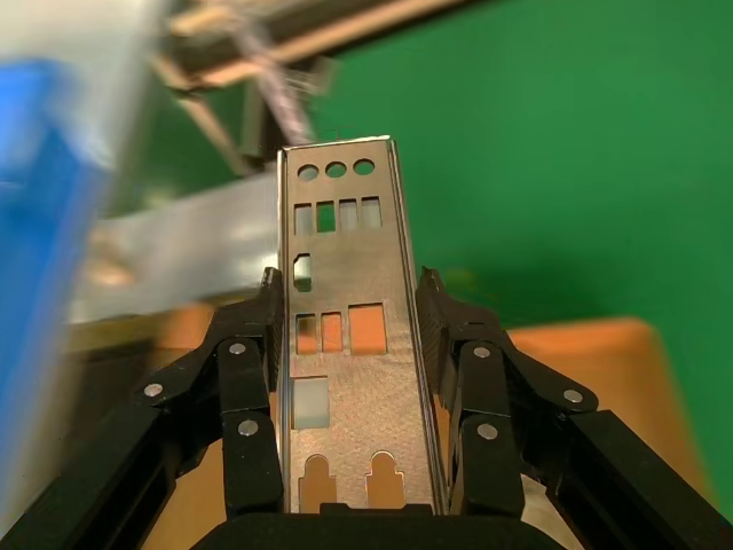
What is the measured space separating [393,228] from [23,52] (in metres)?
0.444

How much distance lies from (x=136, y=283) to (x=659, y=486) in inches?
41.71

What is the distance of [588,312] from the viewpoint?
469 millimetres

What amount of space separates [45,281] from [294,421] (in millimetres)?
232

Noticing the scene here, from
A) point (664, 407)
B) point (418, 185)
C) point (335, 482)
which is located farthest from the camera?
point (418, 185)

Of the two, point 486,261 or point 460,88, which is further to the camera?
point 460,88

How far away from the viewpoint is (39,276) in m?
0.287

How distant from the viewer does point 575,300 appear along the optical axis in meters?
0.478

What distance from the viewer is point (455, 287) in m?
0.524

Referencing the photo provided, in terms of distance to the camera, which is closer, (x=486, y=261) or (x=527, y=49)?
(x=486, y=261)

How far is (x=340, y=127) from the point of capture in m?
0.708

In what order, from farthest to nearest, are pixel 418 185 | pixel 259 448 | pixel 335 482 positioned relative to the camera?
pixel 418 185, pixel 335 482, pixel 259 448

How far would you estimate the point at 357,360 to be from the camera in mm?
148

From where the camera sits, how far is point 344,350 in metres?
0.150

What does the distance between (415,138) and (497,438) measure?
59.7 cm

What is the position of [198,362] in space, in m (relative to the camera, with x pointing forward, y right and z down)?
(0.114, -0.040, 0.021)

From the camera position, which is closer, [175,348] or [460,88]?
[175,348]

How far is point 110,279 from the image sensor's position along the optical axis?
1.032 meters

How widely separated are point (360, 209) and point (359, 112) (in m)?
0.573

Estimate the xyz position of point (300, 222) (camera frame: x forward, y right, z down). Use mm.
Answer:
(177, -24, -19)

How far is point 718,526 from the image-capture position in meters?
0.079

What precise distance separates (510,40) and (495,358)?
26.82 inches

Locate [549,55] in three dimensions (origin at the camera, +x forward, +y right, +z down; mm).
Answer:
(651, 230, -278)
